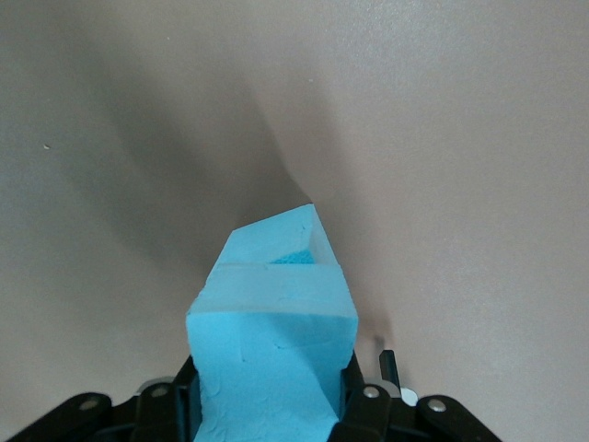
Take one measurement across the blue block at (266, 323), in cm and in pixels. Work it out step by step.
Physical size ~ 5.8 cm
Edges: (187, 323), (357, 323)
Size in the image = 357 - 187 = 170 px
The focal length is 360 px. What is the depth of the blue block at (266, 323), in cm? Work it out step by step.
Distance = focal length * physical size / size in the image = 360 * 5.8 / 170 = 12.3 cm
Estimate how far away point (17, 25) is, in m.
0.196
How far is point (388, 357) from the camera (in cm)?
26.6
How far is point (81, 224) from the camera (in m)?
0.249
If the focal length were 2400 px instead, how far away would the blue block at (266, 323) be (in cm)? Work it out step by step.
Distance = focal length * physical size / size in the image = 2400 * 5.8 / 170 = 81.9 cm
